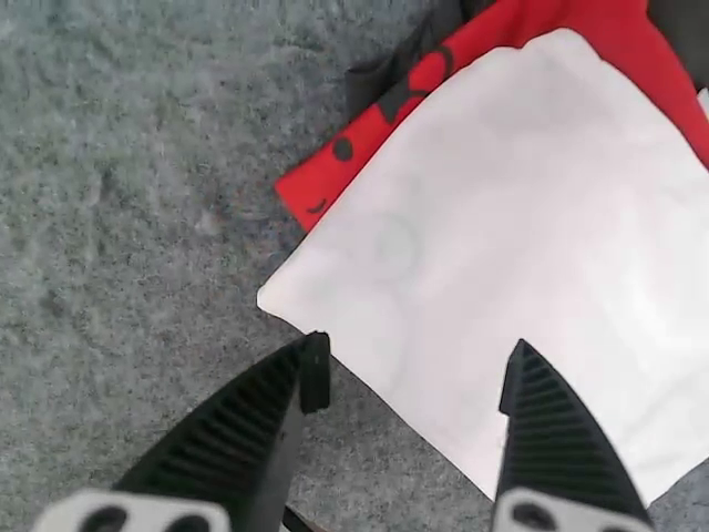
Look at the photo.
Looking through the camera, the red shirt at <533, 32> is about 17.2 centimetres away.
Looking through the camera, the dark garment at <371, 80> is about 19.2 centimetres away.
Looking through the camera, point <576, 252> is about 18.3 centimetres away.
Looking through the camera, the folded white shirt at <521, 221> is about 18.4 centimetres away.
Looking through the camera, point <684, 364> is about 19.2 centimetres away.
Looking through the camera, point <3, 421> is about 22.7 centimetres away.
